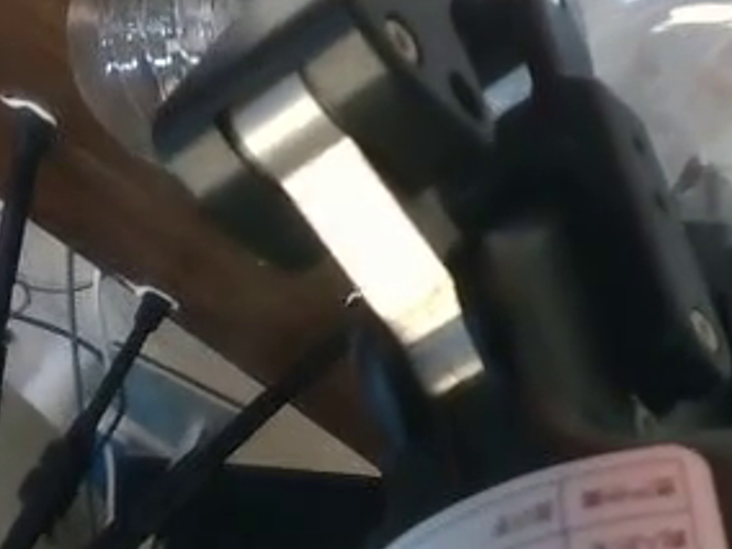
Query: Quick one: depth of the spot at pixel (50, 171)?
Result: about 3.7 feet
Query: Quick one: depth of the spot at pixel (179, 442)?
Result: about 5.5 feet
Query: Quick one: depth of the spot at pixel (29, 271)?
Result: about 4.5 feet
